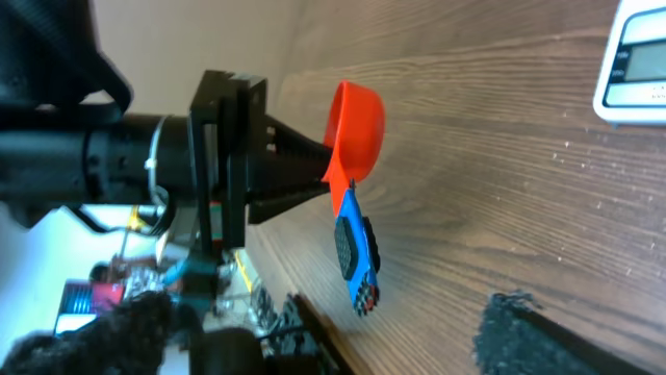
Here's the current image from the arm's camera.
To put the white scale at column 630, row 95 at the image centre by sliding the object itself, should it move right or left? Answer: left
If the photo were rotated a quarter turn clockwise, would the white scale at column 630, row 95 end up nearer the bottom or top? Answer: bottom
